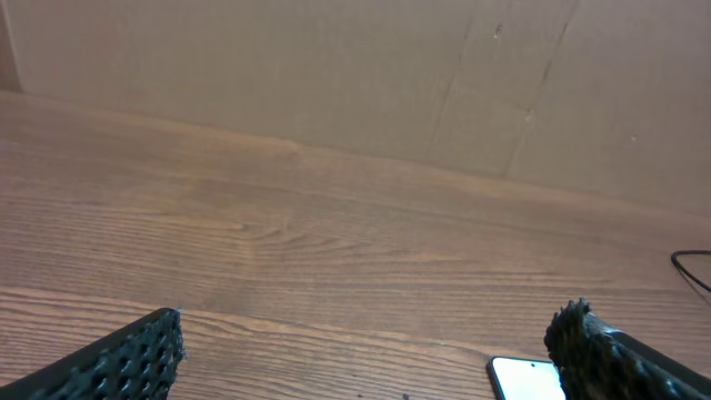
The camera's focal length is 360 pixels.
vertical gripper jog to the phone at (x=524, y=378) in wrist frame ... 18.0 cm down
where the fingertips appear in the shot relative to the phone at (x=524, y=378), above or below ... above
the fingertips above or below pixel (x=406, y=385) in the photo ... above
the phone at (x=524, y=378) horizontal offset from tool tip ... 13.4 cm right
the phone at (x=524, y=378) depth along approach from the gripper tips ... 12.3 cm
